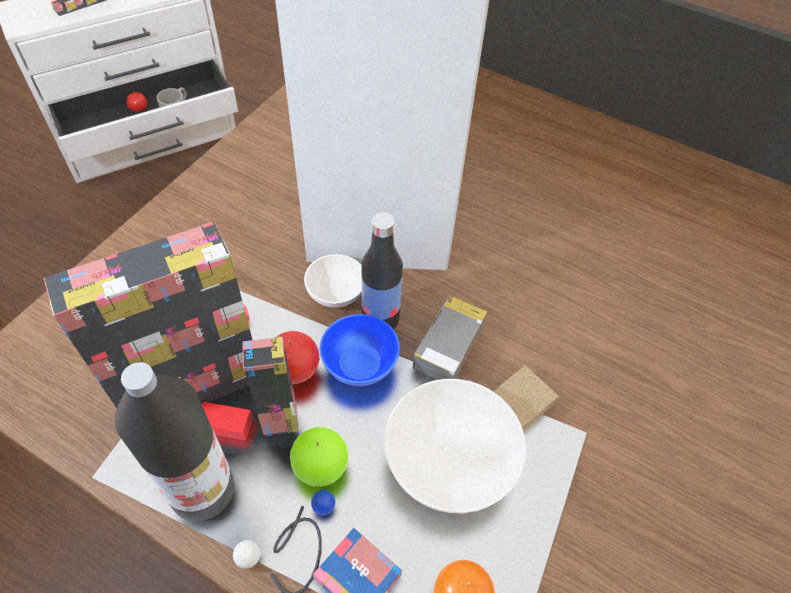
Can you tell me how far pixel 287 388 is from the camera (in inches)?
33.53

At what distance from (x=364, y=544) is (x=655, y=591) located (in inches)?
14.65

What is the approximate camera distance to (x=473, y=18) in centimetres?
76.5

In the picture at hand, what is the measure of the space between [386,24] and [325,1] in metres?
0.074

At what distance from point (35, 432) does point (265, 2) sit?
2.548 m

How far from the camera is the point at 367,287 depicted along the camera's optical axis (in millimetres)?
975

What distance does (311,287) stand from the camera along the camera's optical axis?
1088 millimetres

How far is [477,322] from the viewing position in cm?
102.7

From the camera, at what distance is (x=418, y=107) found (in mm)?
867

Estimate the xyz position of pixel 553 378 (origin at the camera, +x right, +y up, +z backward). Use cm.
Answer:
(24.0, -12.5, -102.5)

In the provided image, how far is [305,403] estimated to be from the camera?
0.985 metres

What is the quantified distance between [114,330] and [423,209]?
1.555 feet

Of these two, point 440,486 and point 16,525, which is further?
point 16,525

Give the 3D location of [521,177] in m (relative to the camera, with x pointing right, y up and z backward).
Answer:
(0.240, 0.226, -1.277)

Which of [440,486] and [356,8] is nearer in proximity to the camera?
[356,8]

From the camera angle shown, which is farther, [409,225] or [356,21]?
[409,225]

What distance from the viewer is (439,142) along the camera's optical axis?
0.915 metres
